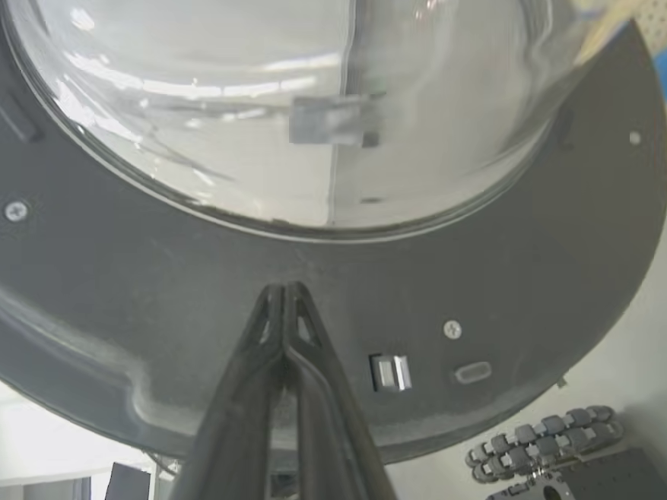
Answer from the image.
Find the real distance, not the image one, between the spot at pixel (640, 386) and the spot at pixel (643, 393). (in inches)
0.3
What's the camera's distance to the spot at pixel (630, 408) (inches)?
19.5
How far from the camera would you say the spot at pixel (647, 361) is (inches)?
19.2
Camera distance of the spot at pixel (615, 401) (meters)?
0.508
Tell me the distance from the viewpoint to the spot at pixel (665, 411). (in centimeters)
46.0
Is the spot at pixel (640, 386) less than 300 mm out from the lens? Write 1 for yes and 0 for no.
0
